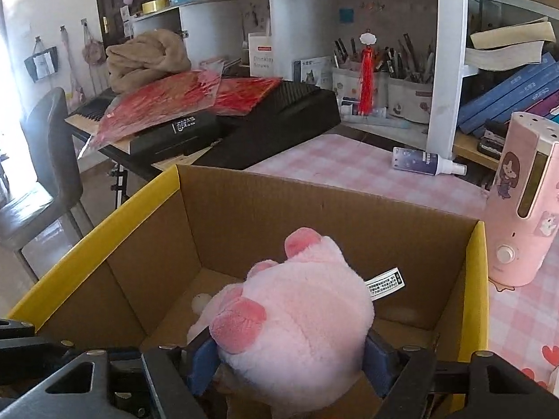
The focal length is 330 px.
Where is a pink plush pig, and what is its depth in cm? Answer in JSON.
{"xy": [296, 314], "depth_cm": 11.6}
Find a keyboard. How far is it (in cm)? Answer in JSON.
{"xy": [256, 113], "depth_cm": 55.0}
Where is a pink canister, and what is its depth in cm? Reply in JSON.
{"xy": [533, 198], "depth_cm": 22.5}
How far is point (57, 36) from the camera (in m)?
1.48
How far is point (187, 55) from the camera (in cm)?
85.1
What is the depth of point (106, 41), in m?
1.72
